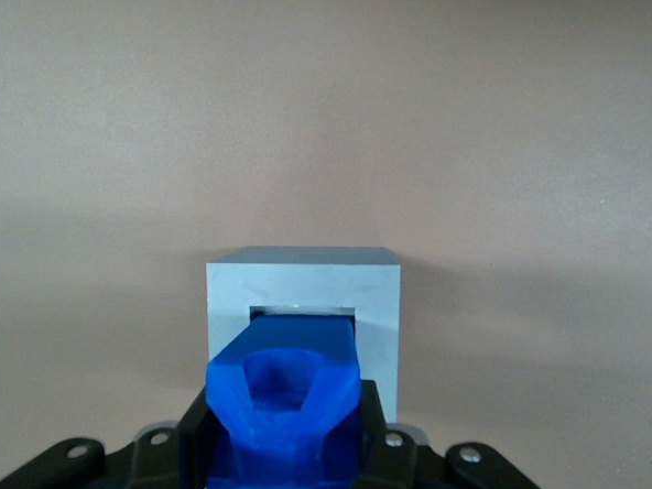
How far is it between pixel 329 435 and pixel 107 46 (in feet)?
0.88

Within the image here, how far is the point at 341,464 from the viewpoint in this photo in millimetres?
119

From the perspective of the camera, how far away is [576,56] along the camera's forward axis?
257mm

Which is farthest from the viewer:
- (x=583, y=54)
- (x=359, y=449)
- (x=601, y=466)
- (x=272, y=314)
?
(x=601, y=466)

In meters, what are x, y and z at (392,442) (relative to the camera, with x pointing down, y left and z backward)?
(0.049, -0.017, -0.105)

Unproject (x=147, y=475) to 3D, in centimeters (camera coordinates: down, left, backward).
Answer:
(5.0, 3.9, -9.0)

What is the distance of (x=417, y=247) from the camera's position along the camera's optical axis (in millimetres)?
272

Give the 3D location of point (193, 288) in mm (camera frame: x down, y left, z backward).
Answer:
(29, 88, -279)

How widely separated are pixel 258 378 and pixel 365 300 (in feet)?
0.25

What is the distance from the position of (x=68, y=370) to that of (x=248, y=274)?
182 mm

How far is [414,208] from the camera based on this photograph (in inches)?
10.60

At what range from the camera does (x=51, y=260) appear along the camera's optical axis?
28.0 centimetres

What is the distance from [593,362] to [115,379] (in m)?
0.32

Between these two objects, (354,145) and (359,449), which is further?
(354,145)

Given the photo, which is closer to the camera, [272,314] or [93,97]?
[272,314]

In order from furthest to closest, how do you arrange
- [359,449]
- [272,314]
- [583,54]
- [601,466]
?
[601,466]
[583,54]
[272,314]
[359,449]

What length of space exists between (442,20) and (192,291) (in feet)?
0.76

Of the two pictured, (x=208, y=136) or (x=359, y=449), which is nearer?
(x=359, y=449)

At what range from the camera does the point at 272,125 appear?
0.876ft

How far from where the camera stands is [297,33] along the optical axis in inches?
10.27

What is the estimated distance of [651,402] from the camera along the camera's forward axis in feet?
0.91

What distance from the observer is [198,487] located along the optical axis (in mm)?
117

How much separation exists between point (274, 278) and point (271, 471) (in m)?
0.10
